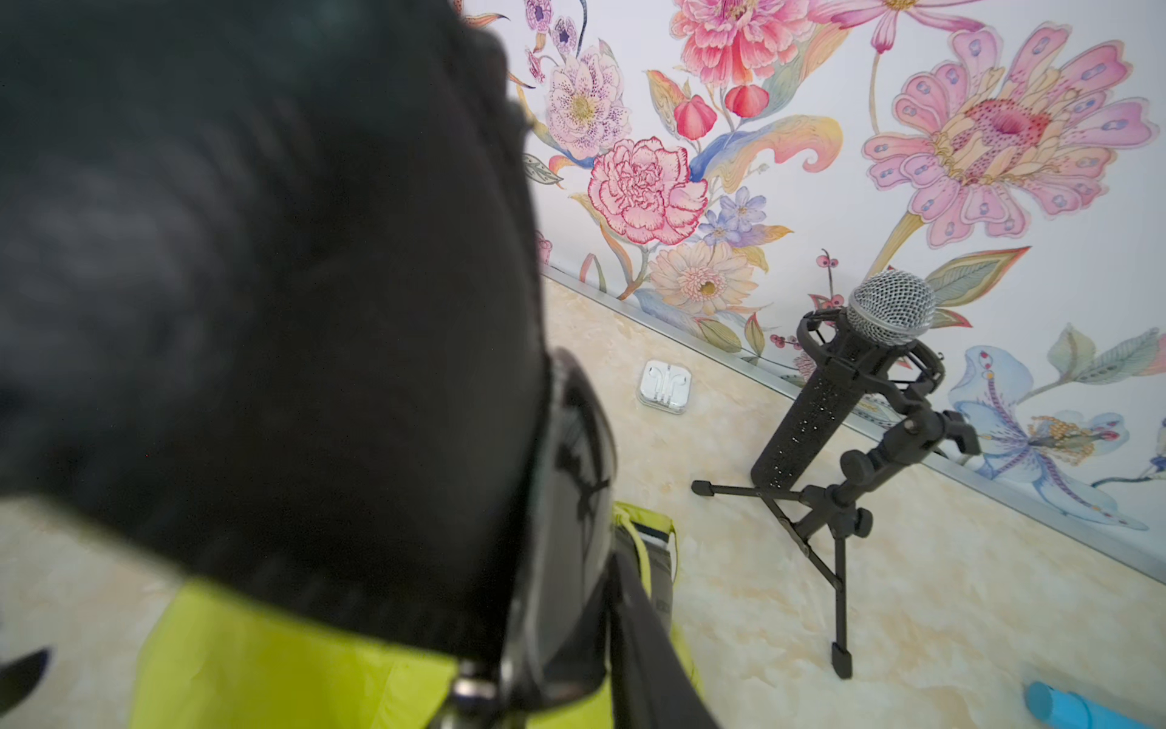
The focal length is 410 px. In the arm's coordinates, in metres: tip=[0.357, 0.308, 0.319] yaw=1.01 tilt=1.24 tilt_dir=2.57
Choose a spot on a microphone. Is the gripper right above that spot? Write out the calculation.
Microphone: at (888, 314)
Where the gripper would land: (559, 720)
Error right in the image ≈ 0.222 m
Error up in the image ≈ 0.187 m
Image right, in the arm's axes = (cos(yaw), sin(yaw)) = (cos(1.01), sin(1.01)) = (0.532, 0.847)
Image up, in the arm's axes = (-sin(yaw), cos(yaw)) = (-0.847, 0.532)
Move = error right * image right + error up * image up = 0.222 * (0.532, 0.847) + 0.187 * (-0.847, 0.532) = (-0.040, 0.288) m
New position = tip + move = (0.357, 0.308) + (-0.040, 0.288) = (0.317, 0.596) m
Length of the move = sqrt((-0.040)^2 + 0.288^2) = 0.291 m
Lined up (within 0.02 m)? 0.291 >= 0.02, so no
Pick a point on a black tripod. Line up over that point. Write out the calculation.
Black tripod: at (925, 429)
Where the gripper would land: (559, 720)
Error right in the image ≈ 0.220 m
Error up in the image ≈ 0.114 m
Image right, in the arm's axes = (cos(yaw), sin(yaw)) = (cos(1.01), sin(1.01)) = (0.532, 0.847)
Image up, in the arm's axes = (-sin(yaw), cos(yaw)) = (-0.847, 0.532)
Move = error right * image right + error up * image up = 0.220 * (0.532, 0.847) + 0.114 * (-0.847, 0.532) = (0.020, 0.247) m
New position = tip + move = (0.357, 0.308) + (0.020, 0.247) = (0.377, 0.555) m
Length of the move = sqrt(0.020^2 + 0.247^2) = 0.248 m
Already lined up (within 0.02 m)? 0.248 >= 0.02, so no
